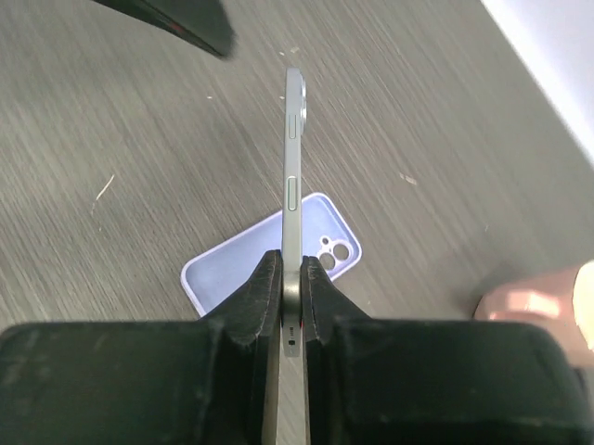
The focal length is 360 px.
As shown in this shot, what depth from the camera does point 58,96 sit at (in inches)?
11.32

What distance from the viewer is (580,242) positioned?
466mm

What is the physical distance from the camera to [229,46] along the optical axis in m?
0.156

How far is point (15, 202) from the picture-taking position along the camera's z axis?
0.255m

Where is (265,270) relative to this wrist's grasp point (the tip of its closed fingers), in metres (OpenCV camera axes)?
(-0.008, -0.002, -0.028)

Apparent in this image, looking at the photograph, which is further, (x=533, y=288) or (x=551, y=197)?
(x=551, y=197)

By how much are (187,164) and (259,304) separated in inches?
9.60

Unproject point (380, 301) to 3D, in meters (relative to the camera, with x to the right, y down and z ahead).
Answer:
(0.076, 0.074, 0.336)

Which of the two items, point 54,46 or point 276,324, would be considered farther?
point 54,46

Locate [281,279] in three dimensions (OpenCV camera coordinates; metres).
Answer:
(-0.006, 0.019, 0.123)

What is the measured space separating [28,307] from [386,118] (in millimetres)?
370

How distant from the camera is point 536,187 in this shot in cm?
46.8

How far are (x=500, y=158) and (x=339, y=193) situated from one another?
24.7 cm

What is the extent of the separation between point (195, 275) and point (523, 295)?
0.252 m

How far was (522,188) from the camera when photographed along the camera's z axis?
45.6 cm

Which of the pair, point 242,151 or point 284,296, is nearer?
point 284,296

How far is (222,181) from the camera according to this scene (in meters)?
0.316

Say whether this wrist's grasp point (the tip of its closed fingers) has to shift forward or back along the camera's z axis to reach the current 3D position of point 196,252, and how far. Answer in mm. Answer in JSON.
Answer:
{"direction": "forward", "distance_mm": 141}

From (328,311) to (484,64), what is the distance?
1.813 ft

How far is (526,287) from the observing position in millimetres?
312

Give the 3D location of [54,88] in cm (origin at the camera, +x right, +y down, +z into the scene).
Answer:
(-19.6, -10.7, 28.8)

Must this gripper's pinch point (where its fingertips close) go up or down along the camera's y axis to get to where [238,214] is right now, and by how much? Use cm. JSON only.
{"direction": "up", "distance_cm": 2.4}

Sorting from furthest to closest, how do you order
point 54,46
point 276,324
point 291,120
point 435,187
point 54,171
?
point 435,187, point 54,46, point 54,171, point 291,120, point 276,324

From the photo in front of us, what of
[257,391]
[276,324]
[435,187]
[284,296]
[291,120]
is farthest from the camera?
[435,187]

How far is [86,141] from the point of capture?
0.935ft

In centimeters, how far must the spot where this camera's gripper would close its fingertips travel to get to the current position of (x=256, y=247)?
16.0

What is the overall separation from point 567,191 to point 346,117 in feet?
1.109
